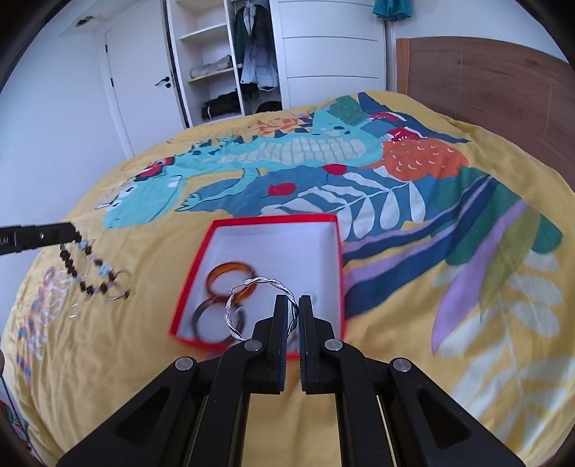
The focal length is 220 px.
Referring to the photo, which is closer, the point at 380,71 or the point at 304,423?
the point at 304,423

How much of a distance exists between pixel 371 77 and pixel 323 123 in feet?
2.791

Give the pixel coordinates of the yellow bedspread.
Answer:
(108, 359)

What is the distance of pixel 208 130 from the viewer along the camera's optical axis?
3.082 feet

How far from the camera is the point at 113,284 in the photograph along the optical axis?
331mm

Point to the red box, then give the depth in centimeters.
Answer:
[273, 220], 34.7 centimeters

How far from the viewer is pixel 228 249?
13.83 inches

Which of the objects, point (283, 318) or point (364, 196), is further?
point (364, 196)

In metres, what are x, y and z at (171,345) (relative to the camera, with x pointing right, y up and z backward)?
(-0.163, -0.135, -0.244)

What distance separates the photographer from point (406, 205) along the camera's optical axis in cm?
36.6

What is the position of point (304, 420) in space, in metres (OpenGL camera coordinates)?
(0.012, -0.174, -0.169)

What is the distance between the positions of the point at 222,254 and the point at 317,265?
0.152 metres

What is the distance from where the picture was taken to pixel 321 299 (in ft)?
0.905

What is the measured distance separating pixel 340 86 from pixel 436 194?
1276 millimetres

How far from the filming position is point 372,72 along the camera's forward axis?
1.100 m

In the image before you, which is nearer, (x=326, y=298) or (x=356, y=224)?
(x=326, y=298)

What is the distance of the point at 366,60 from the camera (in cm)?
103.9

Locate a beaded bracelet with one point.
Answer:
[92,268]

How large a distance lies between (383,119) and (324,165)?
1.114 feet

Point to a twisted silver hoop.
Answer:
[252, 305]

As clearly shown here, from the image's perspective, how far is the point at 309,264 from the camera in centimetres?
31.7
